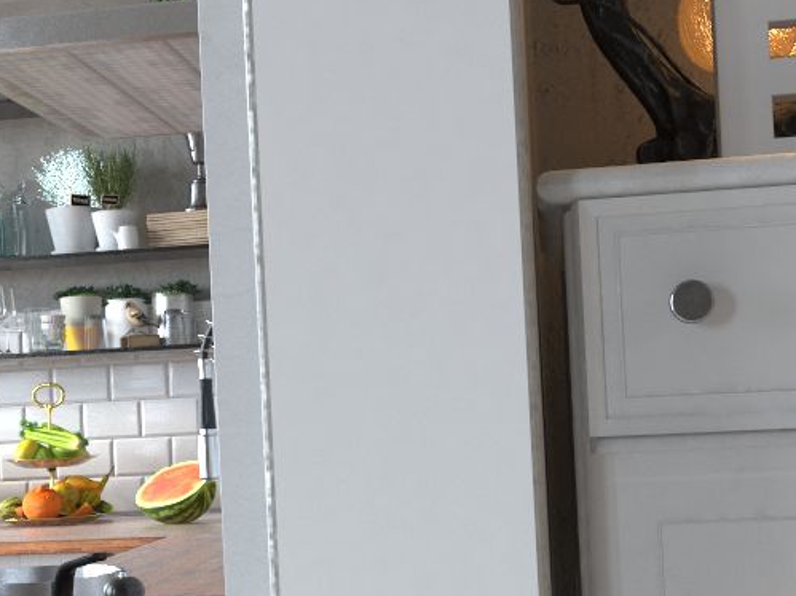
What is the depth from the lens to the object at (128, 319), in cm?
444.0
